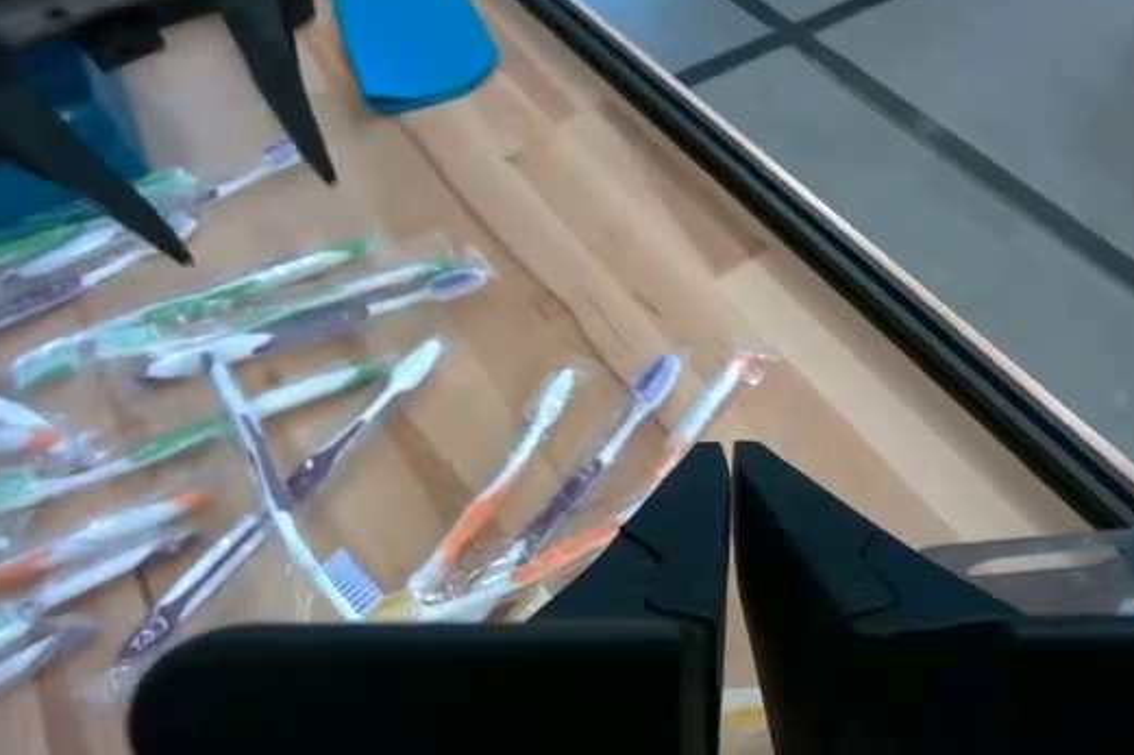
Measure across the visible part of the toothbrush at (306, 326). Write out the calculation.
True size ≈ 18.1 cm
Edge pixels: (143, 373), (486, 275)
Size in the image = √((486 - 143)² + (373 - 275)²) = 357 px
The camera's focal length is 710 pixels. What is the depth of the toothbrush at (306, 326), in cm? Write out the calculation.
Depth = focal length · true size / size in the image = 710 · 18.1 / 357 = 36.0 cm
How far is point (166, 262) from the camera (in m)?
0.405
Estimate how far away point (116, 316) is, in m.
0.383
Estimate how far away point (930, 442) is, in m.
0.344
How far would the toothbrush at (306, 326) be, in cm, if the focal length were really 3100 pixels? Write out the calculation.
Depth = focal length · true size / size in the image = 3100 · 18.1 / 357 = 157.2 cm
